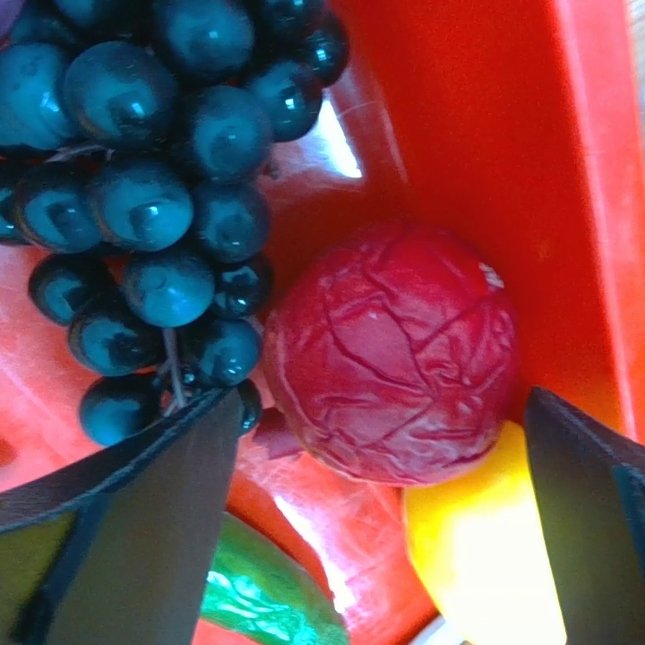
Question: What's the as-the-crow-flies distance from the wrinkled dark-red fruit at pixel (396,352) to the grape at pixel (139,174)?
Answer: Approx. 6.1 centimetres.

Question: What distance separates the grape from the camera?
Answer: Approx. 10.4 centimetres.

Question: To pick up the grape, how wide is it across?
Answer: Approx. 1.7 centimetres.

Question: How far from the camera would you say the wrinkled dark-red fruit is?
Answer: Approx. 12.5 centimetres.

